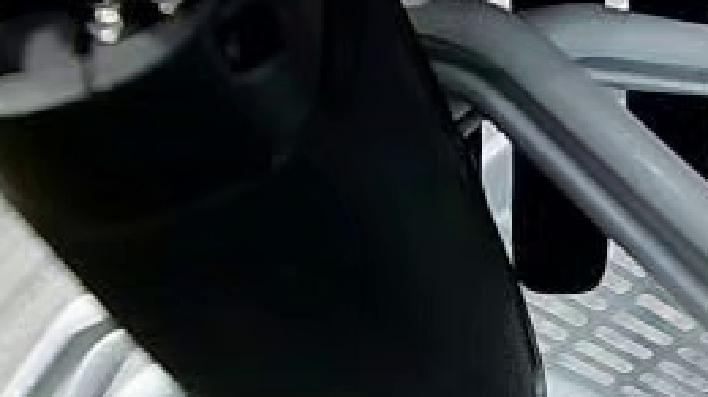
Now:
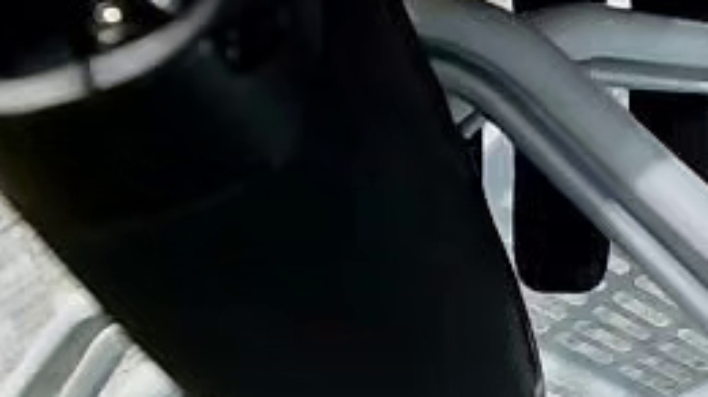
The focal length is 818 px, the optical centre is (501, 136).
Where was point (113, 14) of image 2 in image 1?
on the gripper
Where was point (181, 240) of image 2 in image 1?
on the gripper
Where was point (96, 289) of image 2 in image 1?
on the gripper
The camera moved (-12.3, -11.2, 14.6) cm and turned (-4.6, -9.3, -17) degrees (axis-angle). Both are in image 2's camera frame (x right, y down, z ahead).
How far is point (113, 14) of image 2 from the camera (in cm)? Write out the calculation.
Same point in image 1: it moves with the camera, so can't triangulate
Depth ≈ 5.4 cm
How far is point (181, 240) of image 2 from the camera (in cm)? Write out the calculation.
Same point in image 1: it moves with the camera, so can't triangulate
Depth ≈ 5.7 cm
